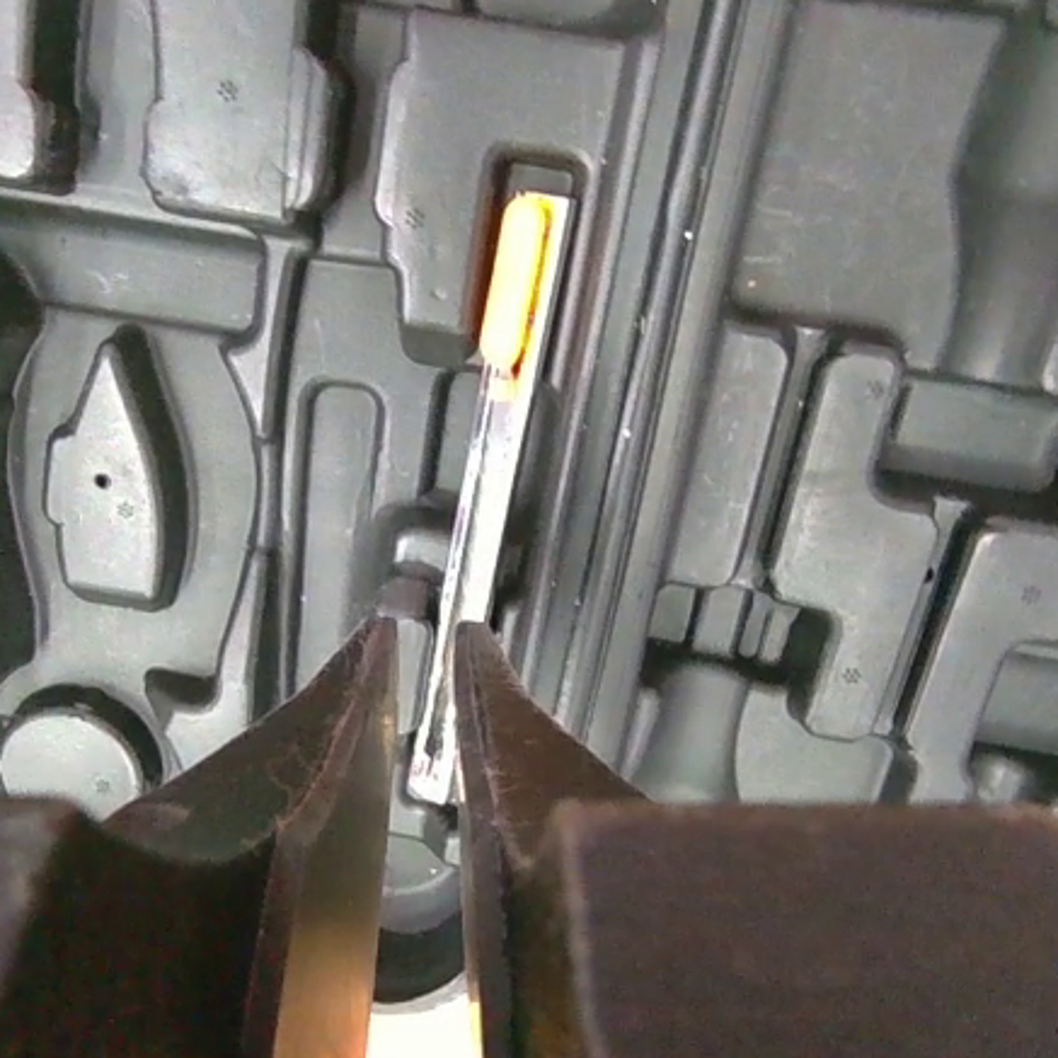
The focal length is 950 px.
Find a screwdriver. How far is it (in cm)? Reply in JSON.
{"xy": [533, 226], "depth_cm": 16.1}
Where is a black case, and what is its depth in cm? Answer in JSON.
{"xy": [884, 497], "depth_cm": 17.4}
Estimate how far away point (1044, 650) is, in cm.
18.9
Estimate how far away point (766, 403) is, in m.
0.17
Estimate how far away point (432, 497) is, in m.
0.20
